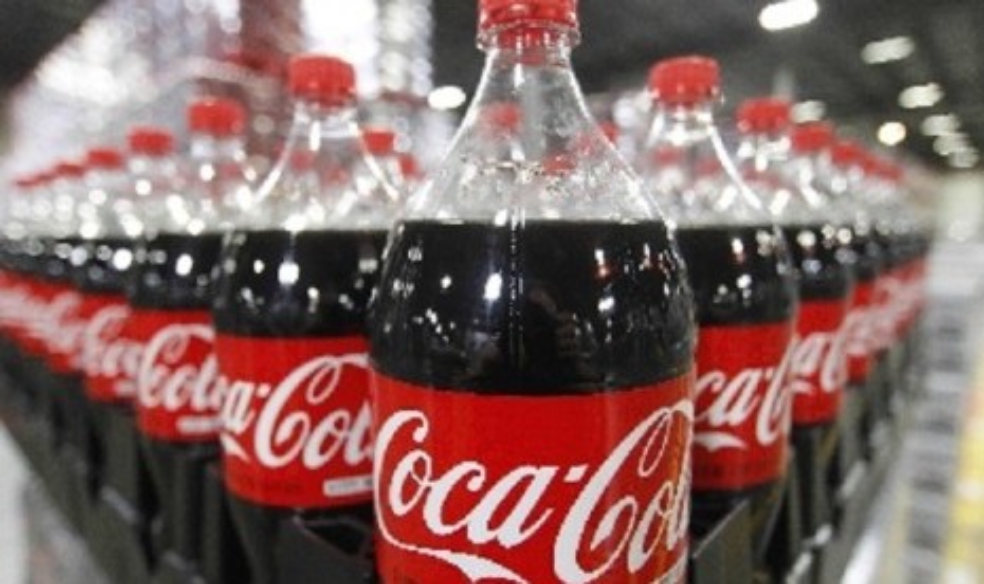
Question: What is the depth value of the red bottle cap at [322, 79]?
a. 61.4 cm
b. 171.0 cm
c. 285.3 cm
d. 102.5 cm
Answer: a. 61.4 cm

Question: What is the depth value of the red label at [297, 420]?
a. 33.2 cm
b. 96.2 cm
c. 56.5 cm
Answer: c. 56.5 cm

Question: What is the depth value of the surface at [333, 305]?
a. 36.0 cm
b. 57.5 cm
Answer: b. 57.5 cm

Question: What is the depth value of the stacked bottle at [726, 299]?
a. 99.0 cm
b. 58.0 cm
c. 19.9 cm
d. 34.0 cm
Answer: b. 58.0 cm

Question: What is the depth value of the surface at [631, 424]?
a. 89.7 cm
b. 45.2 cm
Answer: b. 45.2 cm

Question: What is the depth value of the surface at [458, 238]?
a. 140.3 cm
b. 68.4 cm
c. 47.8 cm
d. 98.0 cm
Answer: c. 47.8 cm

